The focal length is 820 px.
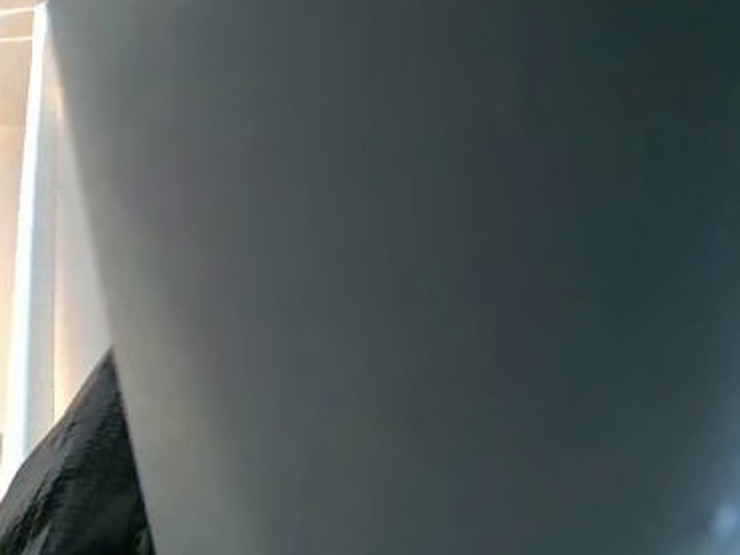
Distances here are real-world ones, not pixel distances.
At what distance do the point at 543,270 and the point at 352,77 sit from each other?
0.055 ft

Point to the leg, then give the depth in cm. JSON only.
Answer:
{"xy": [481, 250], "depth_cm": 5.0}

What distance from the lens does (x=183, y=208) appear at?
5.6 centimetres

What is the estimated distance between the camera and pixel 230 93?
2.04 inches

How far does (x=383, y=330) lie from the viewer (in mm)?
53

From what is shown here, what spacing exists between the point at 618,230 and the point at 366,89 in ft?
0.057

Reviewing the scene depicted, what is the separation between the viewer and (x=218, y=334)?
0.058 m

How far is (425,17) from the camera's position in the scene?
0.151ft

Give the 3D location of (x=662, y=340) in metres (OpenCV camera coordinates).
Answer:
(0.018, 0.004, 0.052)

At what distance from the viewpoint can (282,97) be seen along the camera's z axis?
50 millimetres

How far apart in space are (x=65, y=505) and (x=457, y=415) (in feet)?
0.103

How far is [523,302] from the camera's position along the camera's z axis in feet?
0.168

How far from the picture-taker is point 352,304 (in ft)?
0.175

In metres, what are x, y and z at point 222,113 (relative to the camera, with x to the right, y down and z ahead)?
(-0.010, -0.011, 0.052)
